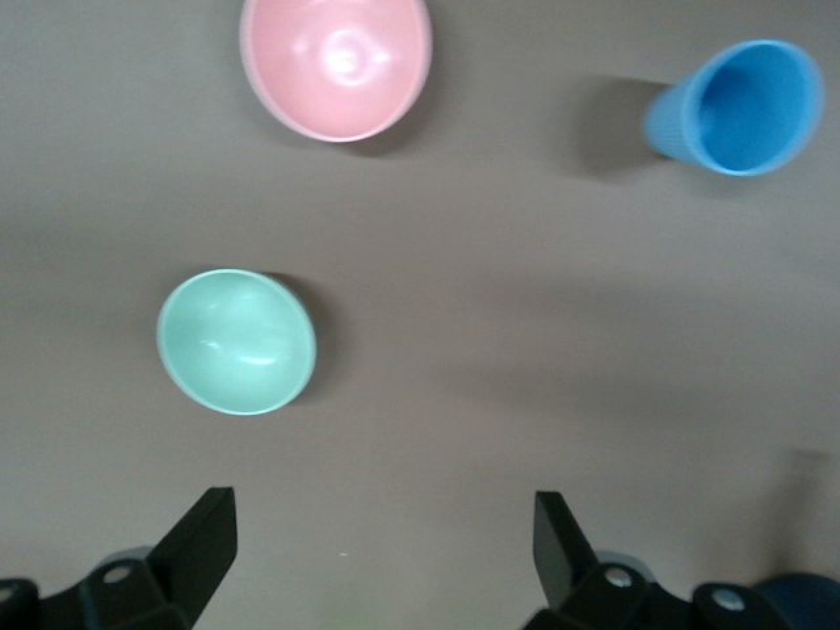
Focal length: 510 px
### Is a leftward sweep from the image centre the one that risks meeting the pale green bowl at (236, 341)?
yes

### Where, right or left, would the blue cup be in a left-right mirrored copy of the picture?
left

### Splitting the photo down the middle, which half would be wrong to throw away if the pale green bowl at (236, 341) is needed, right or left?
left

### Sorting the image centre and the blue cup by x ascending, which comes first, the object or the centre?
the centre

